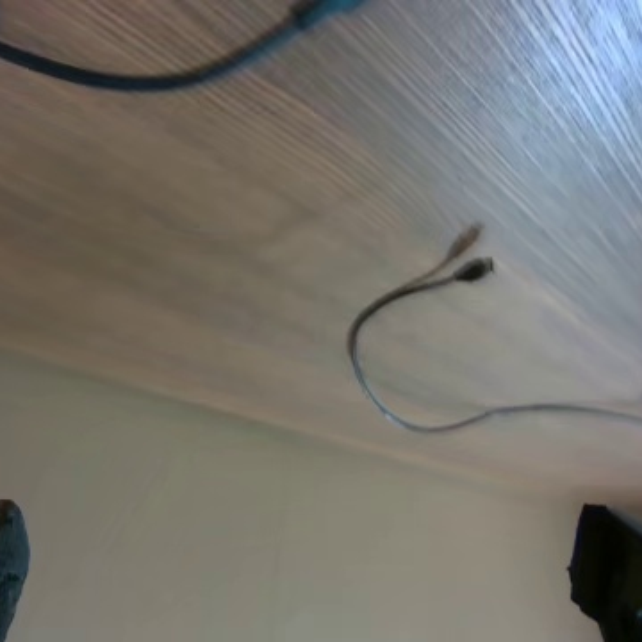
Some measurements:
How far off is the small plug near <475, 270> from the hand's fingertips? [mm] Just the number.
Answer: 234
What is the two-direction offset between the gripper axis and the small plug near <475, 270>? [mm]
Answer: 86 to the right, 31 down
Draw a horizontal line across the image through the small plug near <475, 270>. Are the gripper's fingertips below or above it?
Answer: below
